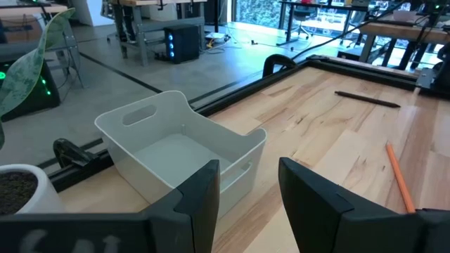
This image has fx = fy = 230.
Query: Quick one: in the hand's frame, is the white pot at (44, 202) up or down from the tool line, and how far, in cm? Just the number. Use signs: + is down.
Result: 7.4
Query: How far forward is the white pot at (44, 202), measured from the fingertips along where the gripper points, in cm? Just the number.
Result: 6.7
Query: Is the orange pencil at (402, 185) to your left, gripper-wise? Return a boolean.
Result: false
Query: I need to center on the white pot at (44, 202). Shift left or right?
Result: left
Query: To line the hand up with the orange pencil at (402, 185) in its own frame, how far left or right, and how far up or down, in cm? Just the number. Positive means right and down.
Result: (23.5, 12.7)
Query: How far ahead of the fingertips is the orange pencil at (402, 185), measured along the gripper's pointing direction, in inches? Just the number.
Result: 6.9
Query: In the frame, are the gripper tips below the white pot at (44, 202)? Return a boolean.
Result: false
